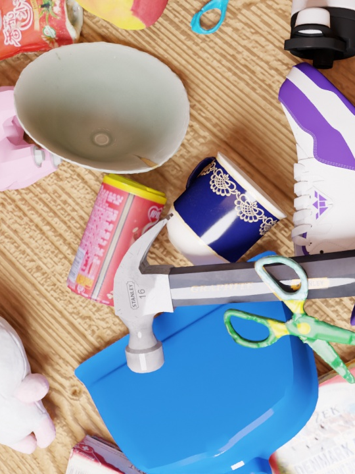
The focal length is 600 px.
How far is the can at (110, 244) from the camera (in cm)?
60.6
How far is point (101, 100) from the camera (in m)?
0.57
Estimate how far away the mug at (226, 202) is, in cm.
57.6
